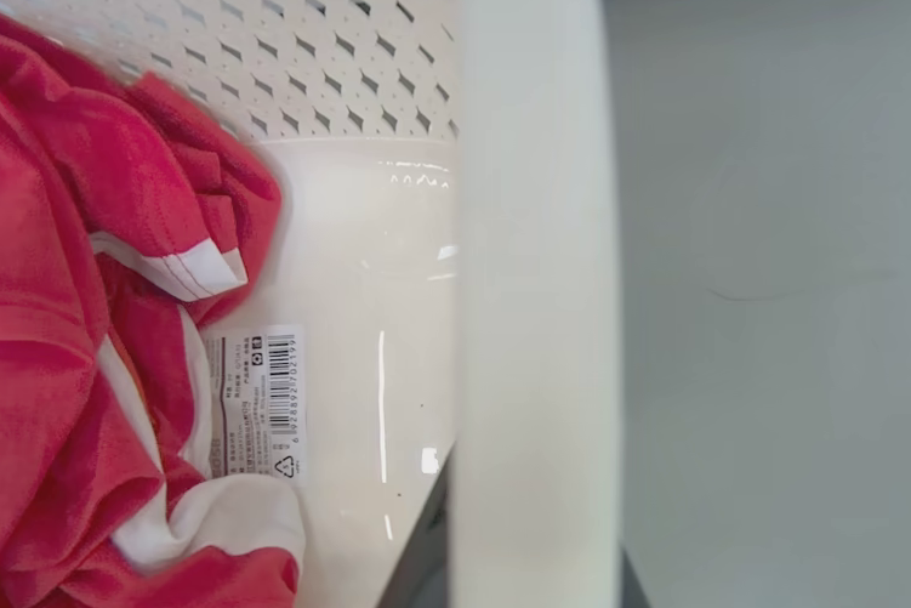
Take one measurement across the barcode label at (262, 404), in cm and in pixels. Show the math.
Real span ≈ 3.1 cm
Opposite edges: (213, 406), (304, 403)
Span in the image = √((304 - 213)² + (406 - 403)²) = 91 px
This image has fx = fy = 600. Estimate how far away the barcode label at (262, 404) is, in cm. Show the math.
Distance = focal length · real span / span in the image = 600 · 3.1 / 91 = 20.4 cm
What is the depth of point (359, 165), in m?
0.194
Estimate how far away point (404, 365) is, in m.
0.198
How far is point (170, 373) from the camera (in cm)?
18.8
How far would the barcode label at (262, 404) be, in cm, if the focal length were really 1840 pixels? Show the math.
Distance = focal length · real span / span in the image = 1840 · 3.1 / 91 = 62.7 cm
